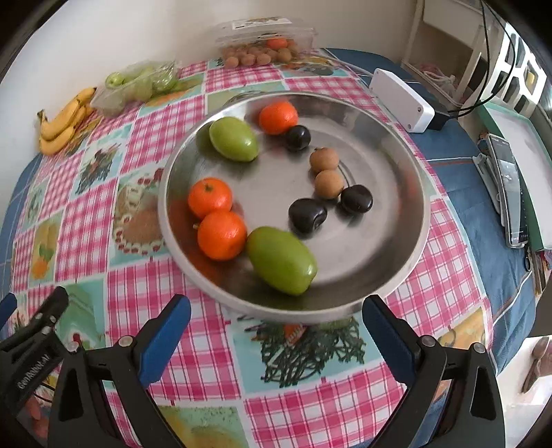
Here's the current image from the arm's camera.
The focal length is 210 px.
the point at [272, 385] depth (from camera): 12.8 cm
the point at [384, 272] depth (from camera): 13.7 cm
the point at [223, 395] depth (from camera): 12.5 cm
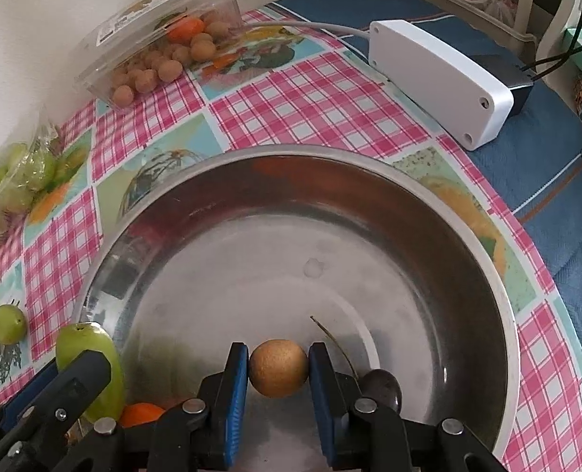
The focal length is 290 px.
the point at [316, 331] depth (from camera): 14.1 cm
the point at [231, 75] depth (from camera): 23.4 cm
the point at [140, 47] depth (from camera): 19.5 cm
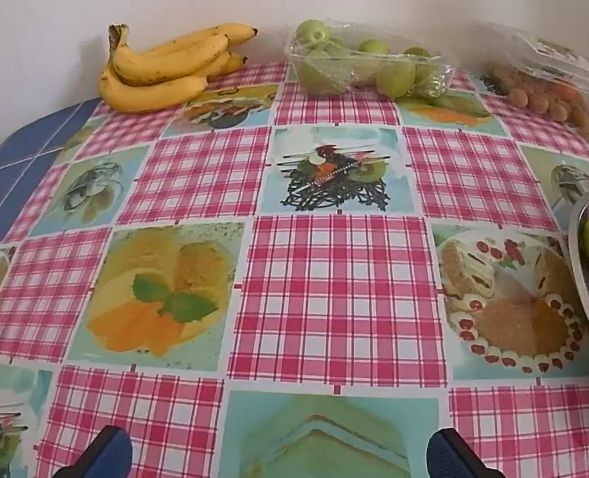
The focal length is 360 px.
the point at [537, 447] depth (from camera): 13.8 cm
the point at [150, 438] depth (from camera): 16.2 cm
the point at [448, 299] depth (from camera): 20.7 cm
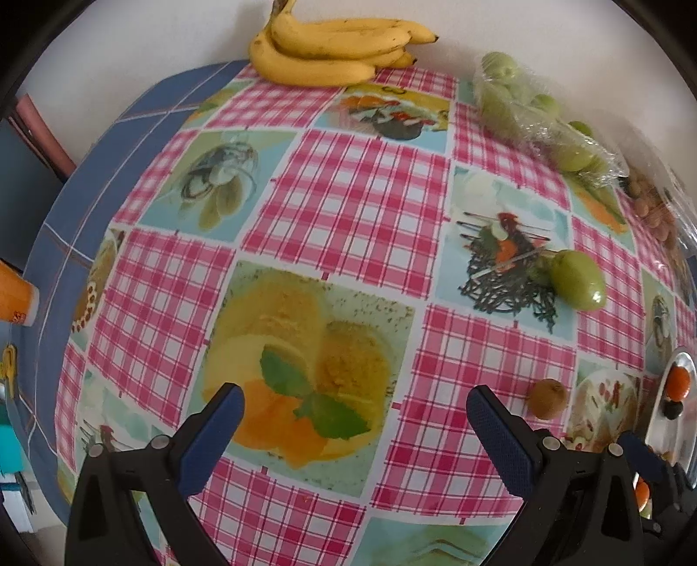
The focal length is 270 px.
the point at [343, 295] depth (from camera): 15.5 cm
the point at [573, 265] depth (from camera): 12.8 cm
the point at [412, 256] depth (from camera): 16.2 cm
